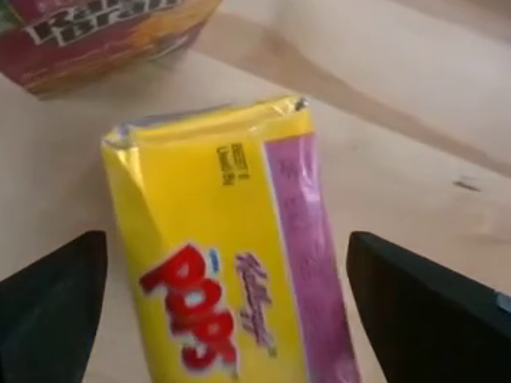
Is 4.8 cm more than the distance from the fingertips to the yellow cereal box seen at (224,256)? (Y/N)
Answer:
Y
